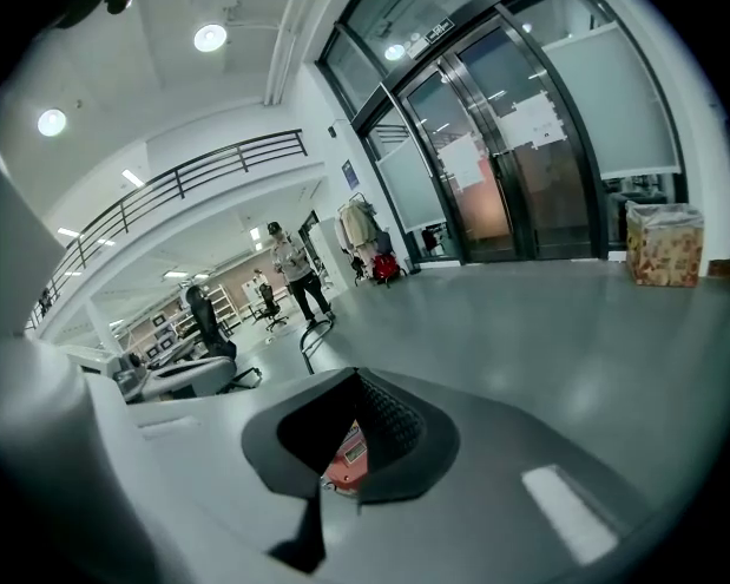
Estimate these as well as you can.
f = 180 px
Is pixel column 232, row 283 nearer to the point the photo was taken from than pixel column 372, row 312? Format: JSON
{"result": false}
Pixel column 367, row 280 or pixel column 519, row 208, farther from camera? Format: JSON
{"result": "pixel column 367, row 280"}
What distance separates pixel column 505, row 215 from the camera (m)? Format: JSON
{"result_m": 1.49}
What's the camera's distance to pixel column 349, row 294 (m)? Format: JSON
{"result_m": 3.28}
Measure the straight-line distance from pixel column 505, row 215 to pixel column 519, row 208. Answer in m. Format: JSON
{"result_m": 0.17}
